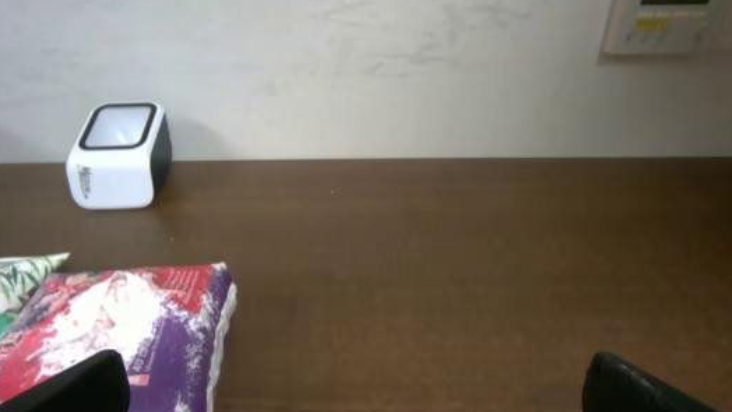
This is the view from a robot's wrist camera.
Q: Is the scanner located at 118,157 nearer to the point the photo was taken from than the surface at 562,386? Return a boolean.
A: False
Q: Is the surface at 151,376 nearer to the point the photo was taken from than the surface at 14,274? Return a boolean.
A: True
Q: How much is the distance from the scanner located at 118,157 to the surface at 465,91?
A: As the crow flies, the scanner located at 118,157 to the surface at 465,91 is 42.9 cm.
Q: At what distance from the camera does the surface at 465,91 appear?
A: The surface at 465,91 lies at roughly 60.1 cm from the camera.
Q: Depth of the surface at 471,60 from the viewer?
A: The surface at 471,60 sits 58.3 cm from the camera.
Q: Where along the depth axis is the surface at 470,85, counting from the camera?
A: In camera coordinates, the surface at 470,85 has a depth of 59.9 cm.
